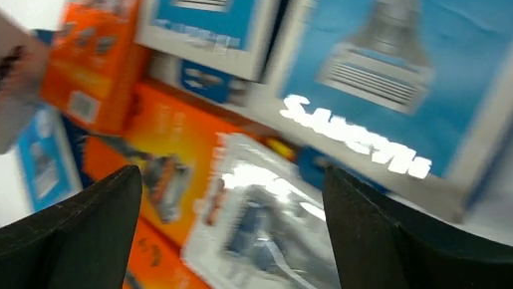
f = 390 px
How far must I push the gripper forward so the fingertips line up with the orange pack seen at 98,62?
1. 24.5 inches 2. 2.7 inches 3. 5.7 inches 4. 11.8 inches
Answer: 3.
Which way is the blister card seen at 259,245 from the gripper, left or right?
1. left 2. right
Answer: 2.
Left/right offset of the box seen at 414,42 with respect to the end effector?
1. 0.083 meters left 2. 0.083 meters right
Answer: 2.
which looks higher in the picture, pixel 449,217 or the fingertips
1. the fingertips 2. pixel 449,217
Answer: 1.
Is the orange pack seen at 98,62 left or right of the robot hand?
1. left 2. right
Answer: 1.
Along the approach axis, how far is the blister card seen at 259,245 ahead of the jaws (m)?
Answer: 0.008 meters
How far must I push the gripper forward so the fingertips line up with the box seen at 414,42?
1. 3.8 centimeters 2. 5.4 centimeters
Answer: 2.
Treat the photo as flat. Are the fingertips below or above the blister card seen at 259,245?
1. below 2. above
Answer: 2.
